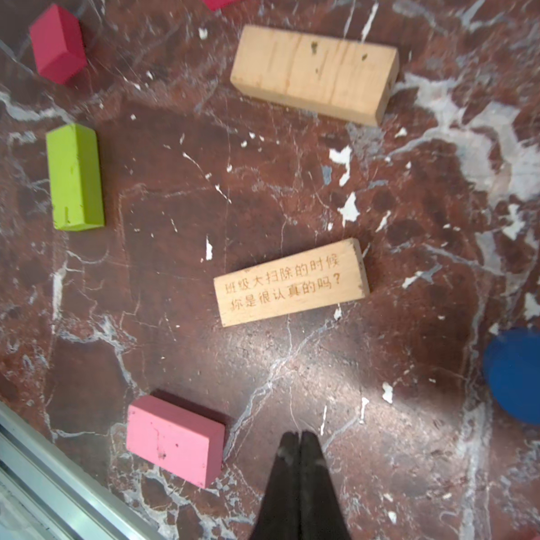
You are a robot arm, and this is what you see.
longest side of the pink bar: 6 cm
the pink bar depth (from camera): 17 cm
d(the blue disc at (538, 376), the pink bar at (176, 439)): 17 cm
